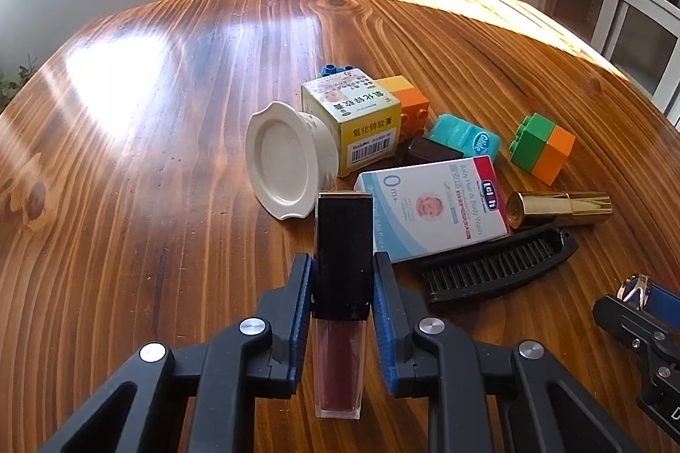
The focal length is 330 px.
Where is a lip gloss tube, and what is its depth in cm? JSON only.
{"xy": [341, 288], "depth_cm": 10.6}
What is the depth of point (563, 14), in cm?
116.7
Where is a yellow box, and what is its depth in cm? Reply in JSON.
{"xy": [359, 112], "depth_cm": 18.7}
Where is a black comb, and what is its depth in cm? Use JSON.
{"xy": [491, 268], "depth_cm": 15.4}
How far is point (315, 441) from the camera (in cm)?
11.0
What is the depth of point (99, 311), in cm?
14.3
